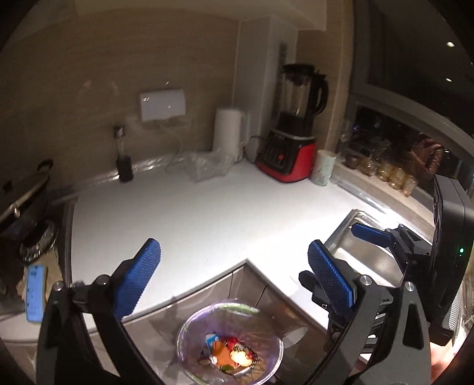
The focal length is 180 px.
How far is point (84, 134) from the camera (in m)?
0.49
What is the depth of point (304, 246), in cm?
44.7
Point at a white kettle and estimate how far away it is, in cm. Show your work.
Position in the image: (231, 125)
Opposite edges: (213, 132), (247, 135)
Size in pixels = sqrt((247 - 213)**2 + (135 - 132)**2) = 34 px
Real size ~ 15.1 cm
Distance = focal length * real size / size in pixels = 180 * 15.1 / 34 = 79.9 cm
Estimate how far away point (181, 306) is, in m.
0.36
